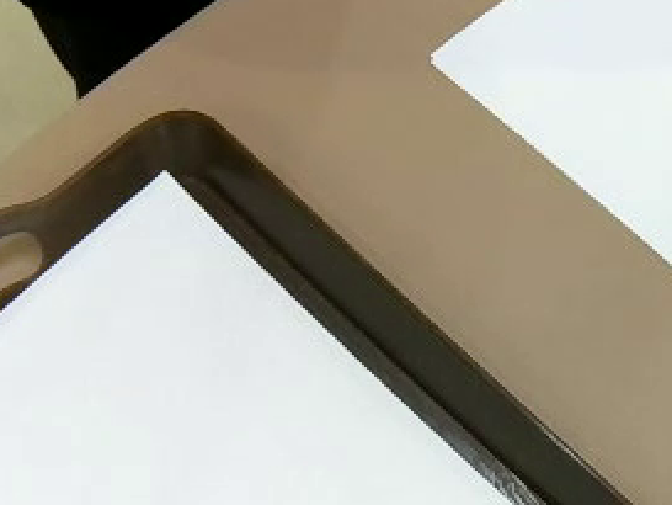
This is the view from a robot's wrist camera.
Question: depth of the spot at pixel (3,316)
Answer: roughly 41.1 centimeters

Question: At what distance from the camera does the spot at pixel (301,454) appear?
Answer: roughly 38.7 centimeters

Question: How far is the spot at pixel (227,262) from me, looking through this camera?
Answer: roughly 42.4 centimeters

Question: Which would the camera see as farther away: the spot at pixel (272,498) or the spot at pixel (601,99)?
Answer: the spot at pixel (601,99)

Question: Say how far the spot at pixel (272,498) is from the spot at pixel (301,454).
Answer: roughly 2.4 centimeters

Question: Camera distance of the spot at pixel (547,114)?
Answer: roughly 47.2 centimeters

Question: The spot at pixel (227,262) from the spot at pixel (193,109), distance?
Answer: roughly 7.7 centimeters

